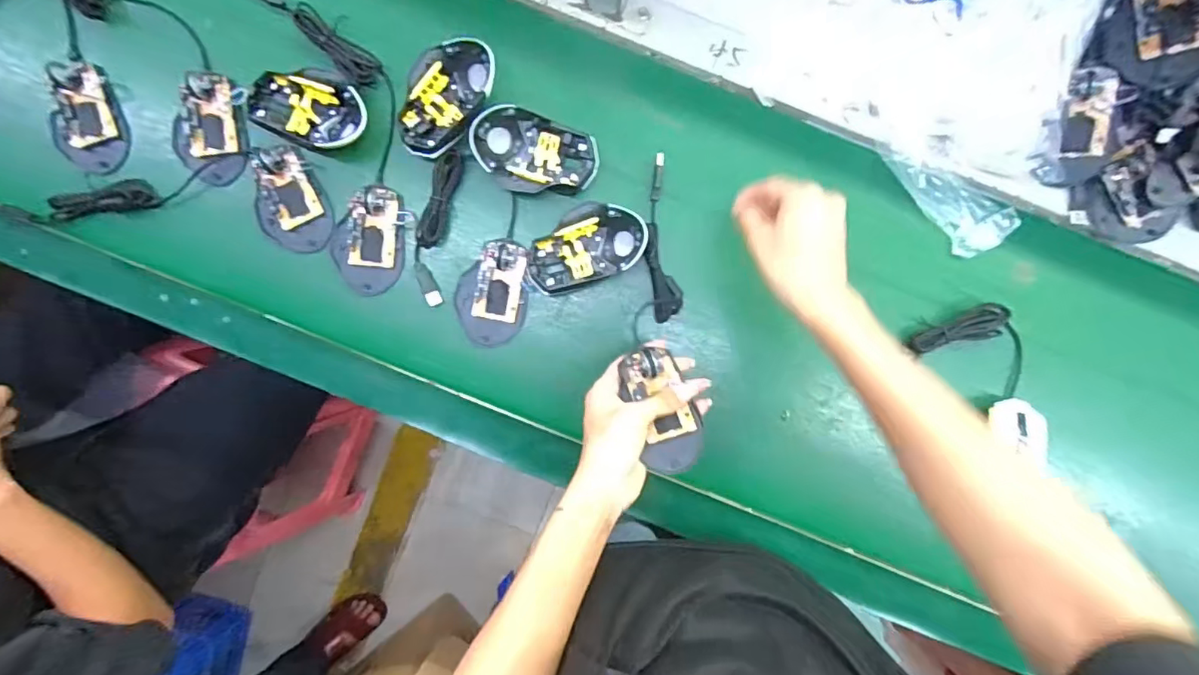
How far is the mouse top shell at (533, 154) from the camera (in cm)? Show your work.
Edges: (469, 129), (593, 179)
Real size: about 13.4 cm
Size in pixels = sqrt((593 - 469)^2 + (179 - 129)^2) = 134 px
Focal length: about 540 px
Depth = focal length * real size / size in pixels = 540 * 13.4 / 134 = 54.0 cm
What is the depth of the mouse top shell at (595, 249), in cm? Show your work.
Edges: (528, 269), (647, 223)
Real size: about 12.9 cm
Size in pixels = sqrt((647 - 528)^2 + (269 - 223)^2) = 128 px
Depth = focal length * real size / size in pixels = 540 * 12.9 / 128 = 54.4 cm
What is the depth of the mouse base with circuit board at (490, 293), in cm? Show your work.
Edges: (490, 240), (490, 347)
Real size: about 11.1 cm
Size in pixels = 347 - 240 = 107 px
Depth = focal length * real size / size in pixels = 540 * 11.1 / 107 = 56.0 cm
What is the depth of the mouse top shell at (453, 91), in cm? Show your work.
Edges: (482, 41), (405, 147)
Real size: about 13.1 cm
Size in pixels = sqrt((482 - 405)^2 + (147 - 41)^2) = 131 px
Depth = focal length * real size / size in pixels = 540 * 13.1 / 131 = 54.0 cm
